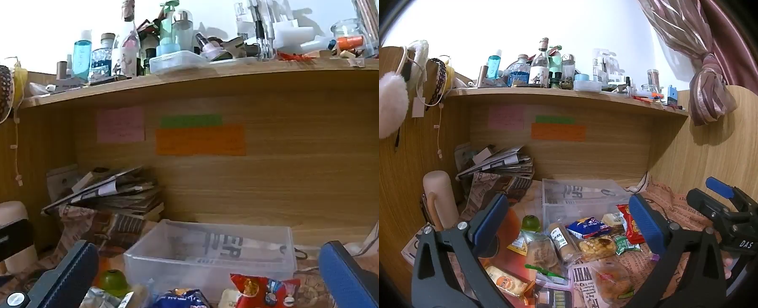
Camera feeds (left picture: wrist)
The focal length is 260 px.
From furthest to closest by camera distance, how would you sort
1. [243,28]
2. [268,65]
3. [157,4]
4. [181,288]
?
[157,4] > [243,28] > [181,288] > [268,65]

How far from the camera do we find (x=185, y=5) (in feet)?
1.830

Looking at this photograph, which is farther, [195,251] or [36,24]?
[36,24]

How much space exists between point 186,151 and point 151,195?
0.124m

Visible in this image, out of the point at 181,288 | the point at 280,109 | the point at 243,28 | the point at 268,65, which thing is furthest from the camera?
the point at 280,109

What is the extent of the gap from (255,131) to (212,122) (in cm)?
9.2

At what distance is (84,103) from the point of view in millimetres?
526

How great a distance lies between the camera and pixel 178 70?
1.104 ft

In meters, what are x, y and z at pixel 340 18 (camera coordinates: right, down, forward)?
(0.321, -0.305, 0.444)

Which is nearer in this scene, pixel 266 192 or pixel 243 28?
pixel 243 28

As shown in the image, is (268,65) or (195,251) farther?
(195,251)

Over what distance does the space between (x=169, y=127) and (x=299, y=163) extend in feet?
0.960

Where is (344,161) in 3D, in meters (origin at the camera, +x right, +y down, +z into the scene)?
(0.315, 0.012, 0.464)

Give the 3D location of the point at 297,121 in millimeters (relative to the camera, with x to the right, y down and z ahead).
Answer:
(216, -68, 492)

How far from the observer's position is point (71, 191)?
63.0 centimetres

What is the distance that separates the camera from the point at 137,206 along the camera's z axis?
52.6 cm

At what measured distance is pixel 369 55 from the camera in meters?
0.282

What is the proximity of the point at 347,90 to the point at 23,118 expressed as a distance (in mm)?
700

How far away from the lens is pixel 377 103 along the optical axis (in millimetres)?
423

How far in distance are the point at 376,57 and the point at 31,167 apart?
27.00 inches

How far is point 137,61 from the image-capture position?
0.422 m

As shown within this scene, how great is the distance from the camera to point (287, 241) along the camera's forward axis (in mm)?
402

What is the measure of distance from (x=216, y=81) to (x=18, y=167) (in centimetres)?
46.3
